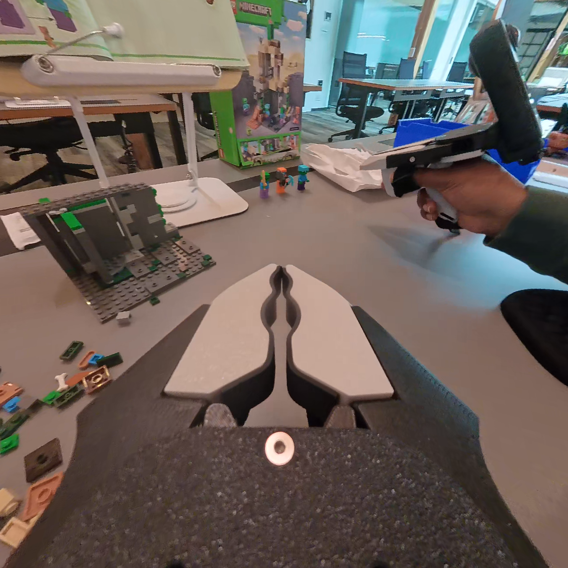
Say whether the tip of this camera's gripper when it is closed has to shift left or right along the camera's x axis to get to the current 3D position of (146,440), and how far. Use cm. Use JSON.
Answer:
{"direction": "left", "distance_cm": 2.9}

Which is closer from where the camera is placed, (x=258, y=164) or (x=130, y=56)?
(x=130, y=56)

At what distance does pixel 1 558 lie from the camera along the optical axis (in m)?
0.119

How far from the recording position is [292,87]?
52.5cm

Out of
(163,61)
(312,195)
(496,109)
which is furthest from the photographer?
(312,195)

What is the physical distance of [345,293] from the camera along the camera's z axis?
27.0 centimetres

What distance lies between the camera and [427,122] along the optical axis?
0.674 m

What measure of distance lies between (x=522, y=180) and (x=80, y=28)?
2.356 ft

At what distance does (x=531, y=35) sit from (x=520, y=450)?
23.544 feet

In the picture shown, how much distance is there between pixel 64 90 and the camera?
9.42 inches

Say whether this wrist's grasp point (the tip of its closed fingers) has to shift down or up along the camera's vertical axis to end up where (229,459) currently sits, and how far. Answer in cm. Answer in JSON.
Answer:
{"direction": "down", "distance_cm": 4.4}

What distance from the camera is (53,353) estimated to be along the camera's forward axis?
0.648 ft

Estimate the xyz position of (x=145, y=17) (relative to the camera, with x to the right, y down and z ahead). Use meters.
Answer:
(-0.155, -0.298, 0.267)

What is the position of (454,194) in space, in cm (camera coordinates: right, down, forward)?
(19.6, -10.3, 27.3)

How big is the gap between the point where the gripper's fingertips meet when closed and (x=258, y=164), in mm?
501

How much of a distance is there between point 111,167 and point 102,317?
2.825 m

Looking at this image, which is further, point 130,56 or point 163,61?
point 163,61

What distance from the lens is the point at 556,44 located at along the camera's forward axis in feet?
12.988

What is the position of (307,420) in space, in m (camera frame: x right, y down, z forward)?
(0.017, 0.099, 0.173)

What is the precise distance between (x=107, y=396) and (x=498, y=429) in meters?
0.246

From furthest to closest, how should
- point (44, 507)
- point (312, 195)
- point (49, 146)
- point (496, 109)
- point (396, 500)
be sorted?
point (49, 146) → point (312, 195) → point (496, 109) → point (44, 507) → point (396, 500)

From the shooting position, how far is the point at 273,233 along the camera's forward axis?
353 mm

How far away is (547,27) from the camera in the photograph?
397.2 centimetres

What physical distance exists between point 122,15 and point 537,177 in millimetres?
927

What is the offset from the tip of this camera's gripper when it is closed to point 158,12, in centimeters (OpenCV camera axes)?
(-14.4, -30.4, 13.1)

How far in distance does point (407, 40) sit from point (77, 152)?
596.4cm

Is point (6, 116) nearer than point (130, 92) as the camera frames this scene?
No
